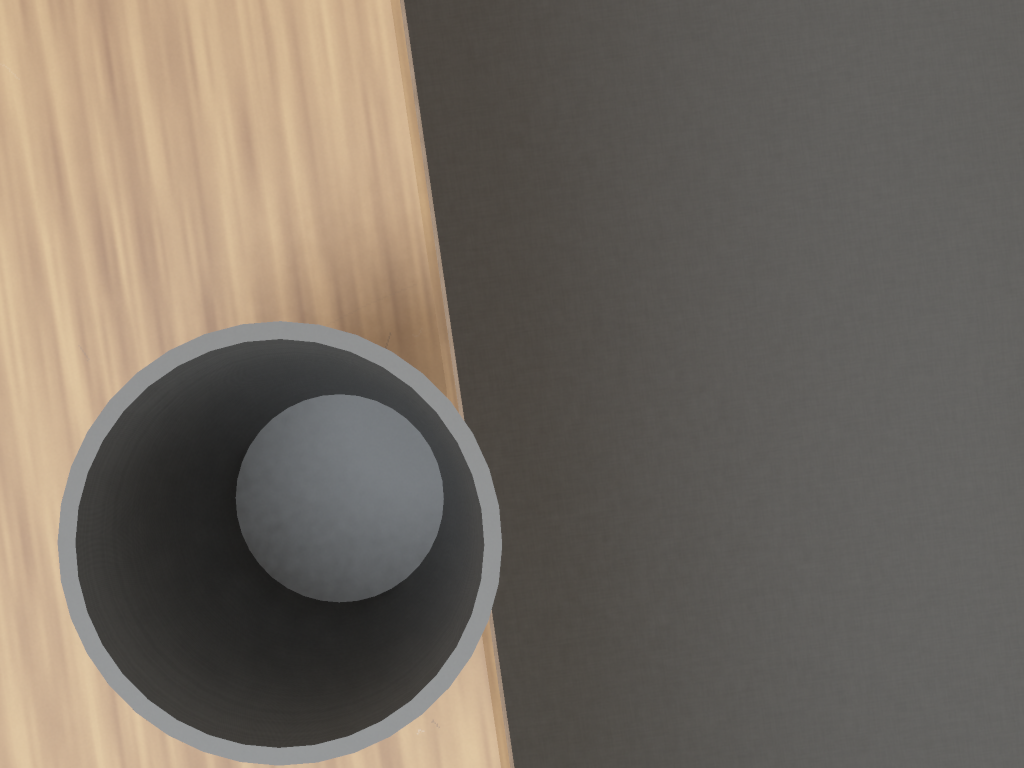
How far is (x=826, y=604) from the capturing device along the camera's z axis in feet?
3.740

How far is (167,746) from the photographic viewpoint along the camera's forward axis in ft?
1.424

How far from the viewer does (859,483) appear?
3.737ft

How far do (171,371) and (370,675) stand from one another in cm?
7.3

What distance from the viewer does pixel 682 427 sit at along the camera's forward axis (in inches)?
44.85

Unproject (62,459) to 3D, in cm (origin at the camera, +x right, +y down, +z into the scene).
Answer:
(-10.1, 1.7, 43.3)

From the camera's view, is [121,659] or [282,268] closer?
[121,659]

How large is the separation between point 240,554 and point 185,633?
0.199 ft

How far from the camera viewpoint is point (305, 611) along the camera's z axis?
0.417 m

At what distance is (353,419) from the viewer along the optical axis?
429mm

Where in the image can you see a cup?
(279, 543)

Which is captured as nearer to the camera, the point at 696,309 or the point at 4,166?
the point at 4,166

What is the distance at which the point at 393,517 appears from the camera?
1.407 ft

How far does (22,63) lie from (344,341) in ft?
0.495

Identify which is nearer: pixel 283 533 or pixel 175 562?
pixel 175 562

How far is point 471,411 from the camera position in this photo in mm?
1140

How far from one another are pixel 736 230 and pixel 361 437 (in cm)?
73.5

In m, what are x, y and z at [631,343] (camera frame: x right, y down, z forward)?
(0.071, -0.024, 1.139)
